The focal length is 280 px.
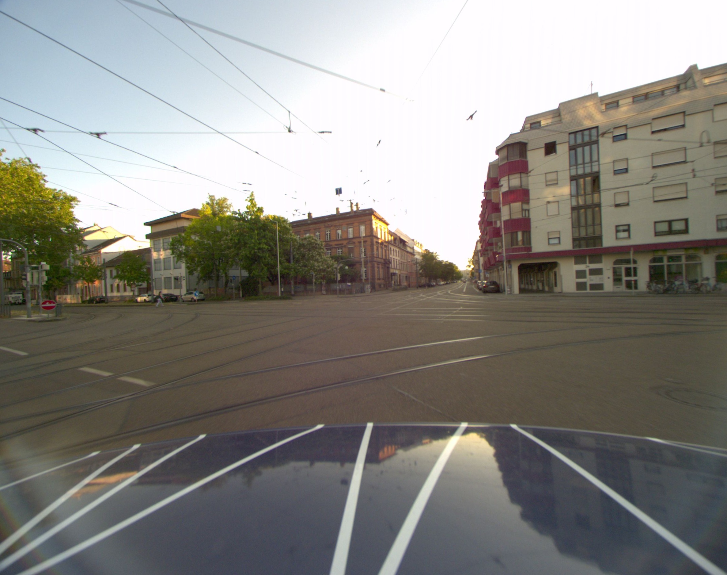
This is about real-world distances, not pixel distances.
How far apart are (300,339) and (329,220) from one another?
5260cm

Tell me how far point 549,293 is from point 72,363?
29.5 m

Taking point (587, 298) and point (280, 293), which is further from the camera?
point (280, 293)

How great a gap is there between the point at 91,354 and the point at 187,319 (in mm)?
8576

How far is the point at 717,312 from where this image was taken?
1001 cm

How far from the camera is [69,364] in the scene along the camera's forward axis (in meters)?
7.07

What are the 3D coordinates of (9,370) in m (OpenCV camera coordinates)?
(-8.25, 1.94, 6.77)

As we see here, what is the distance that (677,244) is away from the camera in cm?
2051

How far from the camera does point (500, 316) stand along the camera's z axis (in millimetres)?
11684

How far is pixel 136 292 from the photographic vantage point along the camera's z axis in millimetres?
59433

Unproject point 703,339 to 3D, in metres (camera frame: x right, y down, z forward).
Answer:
(8.15, 1.23, 6.47)

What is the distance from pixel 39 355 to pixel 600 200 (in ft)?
116

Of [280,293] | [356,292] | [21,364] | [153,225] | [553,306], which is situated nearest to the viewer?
[21,364]

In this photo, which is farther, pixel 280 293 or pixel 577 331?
pixel 280 293

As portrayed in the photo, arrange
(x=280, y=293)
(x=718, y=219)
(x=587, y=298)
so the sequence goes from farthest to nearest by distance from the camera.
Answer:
(x=280, y=293) > (x=718, y=219) > (x=587, y=298)

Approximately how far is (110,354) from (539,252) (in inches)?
1147

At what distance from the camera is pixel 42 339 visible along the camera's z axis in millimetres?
11256

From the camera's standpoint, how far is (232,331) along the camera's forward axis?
36.5 feet

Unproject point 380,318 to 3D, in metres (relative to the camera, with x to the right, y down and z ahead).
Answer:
(0.81, 1.45, 13.09)

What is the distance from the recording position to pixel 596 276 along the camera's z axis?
939 inches

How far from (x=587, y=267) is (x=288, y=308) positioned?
84.8 ft

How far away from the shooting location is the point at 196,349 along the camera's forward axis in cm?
799

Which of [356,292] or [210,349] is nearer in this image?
[210,349]
